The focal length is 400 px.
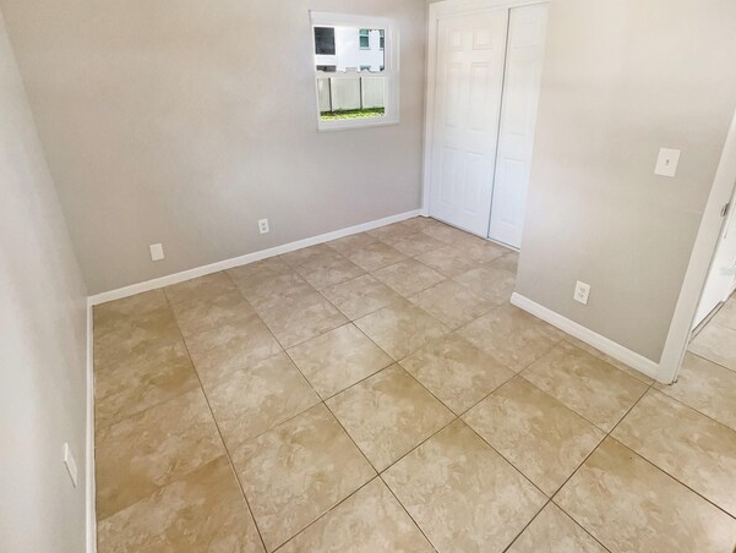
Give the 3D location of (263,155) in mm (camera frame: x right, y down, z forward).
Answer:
(-869, -1011, 3316)

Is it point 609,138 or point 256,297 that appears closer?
point 609,138

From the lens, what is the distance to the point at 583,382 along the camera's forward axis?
83.6 inches

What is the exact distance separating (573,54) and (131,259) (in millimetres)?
3215

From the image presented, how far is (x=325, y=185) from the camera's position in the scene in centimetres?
374

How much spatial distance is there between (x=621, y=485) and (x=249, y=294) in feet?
8.36

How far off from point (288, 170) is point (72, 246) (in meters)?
1.68

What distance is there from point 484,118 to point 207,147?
2406 mm

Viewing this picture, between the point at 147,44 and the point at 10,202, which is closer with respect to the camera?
the point at 10,202

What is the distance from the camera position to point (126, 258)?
3010 millimetres

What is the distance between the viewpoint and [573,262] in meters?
2.38

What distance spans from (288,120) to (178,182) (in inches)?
40.3

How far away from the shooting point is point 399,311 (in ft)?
9.23

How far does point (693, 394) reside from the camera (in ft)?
6.62

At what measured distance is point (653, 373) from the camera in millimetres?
2127

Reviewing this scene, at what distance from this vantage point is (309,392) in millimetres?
2130

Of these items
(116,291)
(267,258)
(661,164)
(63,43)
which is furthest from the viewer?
(267,258)

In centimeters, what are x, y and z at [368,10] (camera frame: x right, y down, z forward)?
(0, -231, 340)

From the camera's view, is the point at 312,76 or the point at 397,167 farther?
the point at 397,167

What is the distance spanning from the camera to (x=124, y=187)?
2837 millimetres

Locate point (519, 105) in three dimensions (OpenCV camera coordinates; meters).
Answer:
(1.27, -1.43, 3.27)

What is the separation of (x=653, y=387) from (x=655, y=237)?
2.59 feet

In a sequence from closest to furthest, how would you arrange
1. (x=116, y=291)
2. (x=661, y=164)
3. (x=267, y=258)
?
(x=661, y=164), (x=116, y=291), (x=267, y=258)
